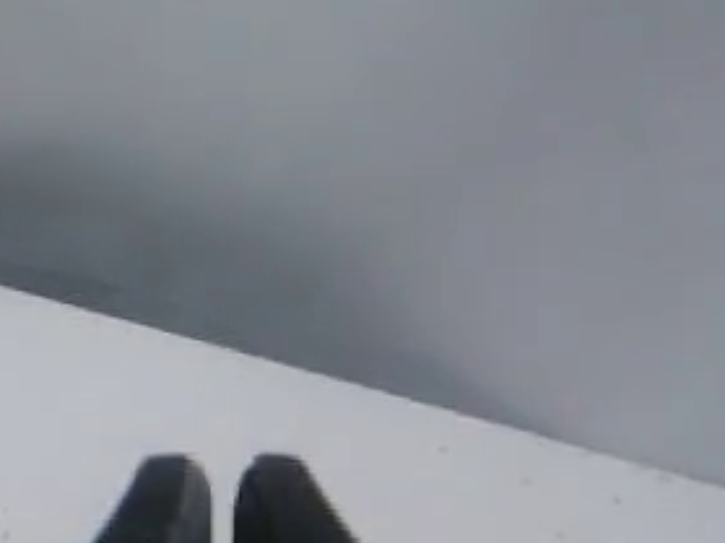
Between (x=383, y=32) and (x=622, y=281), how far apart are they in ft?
0.443

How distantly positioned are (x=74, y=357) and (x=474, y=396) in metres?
0.172

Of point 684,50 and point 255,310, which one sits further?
point 255,310

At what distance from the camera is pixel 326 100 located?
523 mm

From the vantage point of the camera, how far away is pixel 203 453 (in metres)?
0.485

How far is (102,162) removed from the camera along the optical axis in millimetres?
570

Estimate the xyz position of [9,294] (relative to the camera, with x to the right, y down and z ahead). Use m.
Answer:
(-0.154, 0.010, 0.547)

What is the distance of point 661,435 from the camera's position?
1.764ft

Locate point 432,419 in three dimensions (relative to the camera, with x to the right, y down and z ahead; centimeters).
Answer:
(2.8, 6.0, 52.8)

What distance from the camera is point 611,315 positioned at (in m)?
0.525

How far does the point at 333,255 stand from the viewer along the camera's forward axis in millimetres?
556

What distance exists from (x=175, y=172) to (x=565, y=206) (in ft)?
0.553

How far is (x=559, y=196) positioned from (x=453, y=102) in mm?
55

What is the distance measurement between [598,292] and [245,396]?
0.479 feet

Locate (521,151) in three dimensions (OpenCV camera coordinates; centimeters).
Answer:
(6.1, -4.6, 50.8)

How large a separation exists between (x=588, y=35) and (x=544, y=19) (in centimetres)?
1.7

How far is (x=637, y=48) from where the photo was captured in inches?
18.86

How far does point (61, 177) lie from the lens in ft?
1.902

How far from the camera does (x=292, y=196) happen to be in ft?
1.802

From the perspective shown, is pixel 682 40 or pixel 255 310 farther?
pixel 255 310
